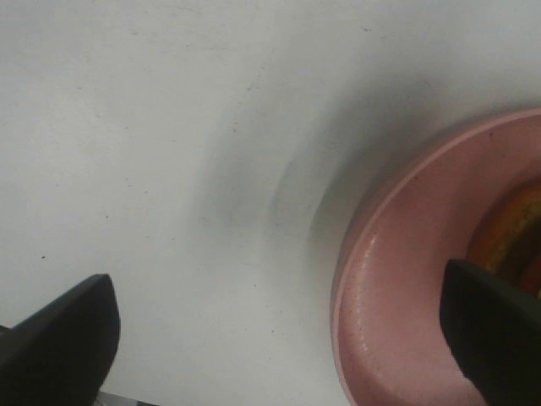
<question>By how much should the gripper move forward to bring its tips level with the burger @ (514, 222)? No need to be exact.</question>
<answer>~9 centimeters.</answer>
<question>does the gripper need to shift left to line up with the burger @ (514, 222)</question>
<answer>No.</answer>
